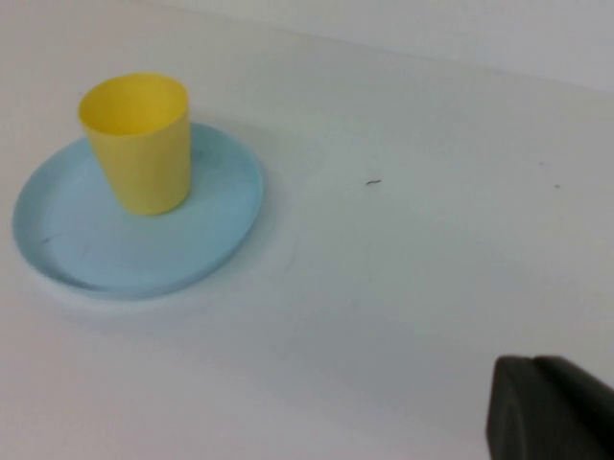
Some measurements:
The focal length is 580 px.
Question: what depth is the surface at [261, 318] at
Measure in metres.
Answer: 0.393 m, roughly.

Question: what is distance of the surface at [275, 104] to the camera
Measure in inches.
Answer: It's 21.7 in away.

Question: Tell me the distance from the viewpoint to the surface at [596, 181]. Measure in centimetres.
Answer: The camera is 46.6 cm from the surface at [596, 181].

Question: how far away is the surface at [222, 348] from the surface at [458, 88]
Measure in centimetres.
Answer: Somewhere around 34.6 cm.

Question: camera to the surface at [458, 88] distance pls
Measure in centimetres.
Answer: Estimated at 55.9 cm.

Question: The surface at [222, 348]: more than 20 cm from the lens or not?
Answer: yes

